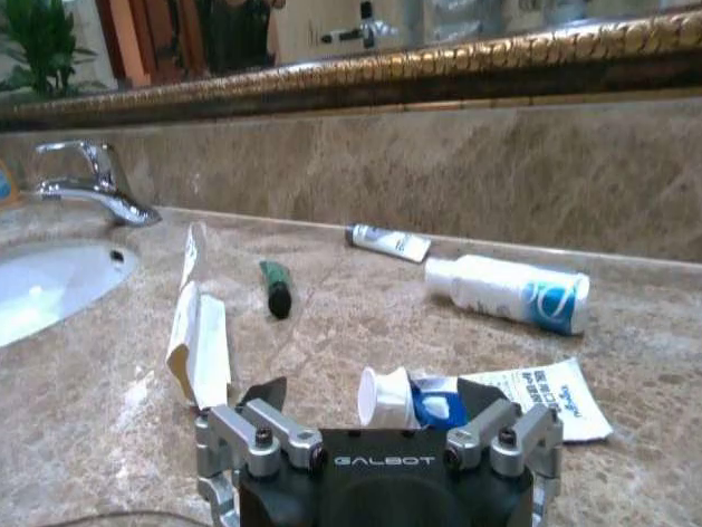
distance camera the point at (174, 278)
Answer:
46.6 cm
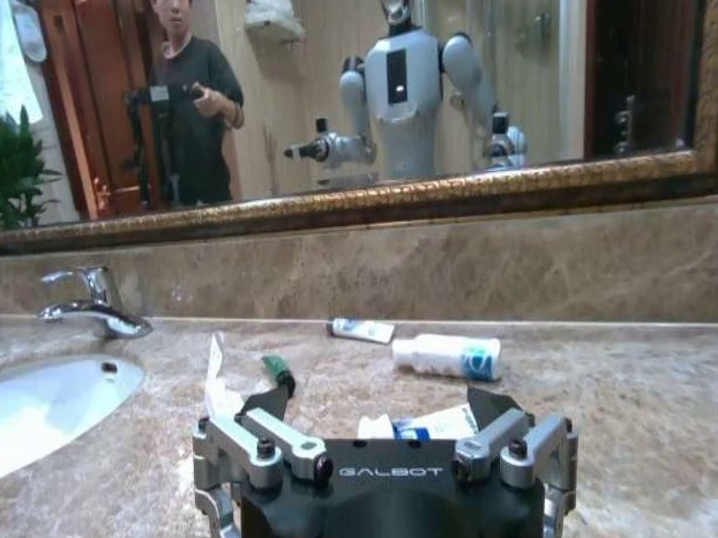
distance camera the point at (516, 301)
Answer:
56.9 cm
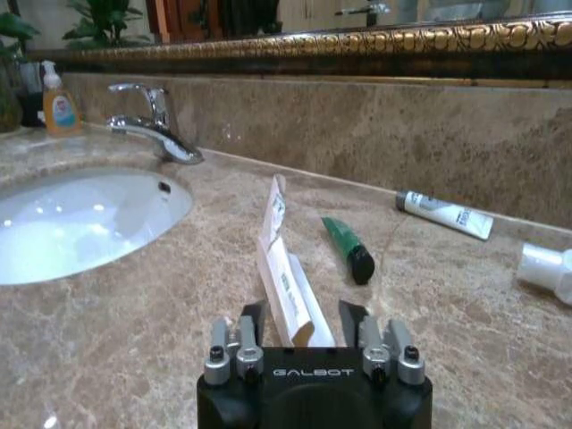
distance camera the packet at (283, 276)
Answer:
22.7 cm
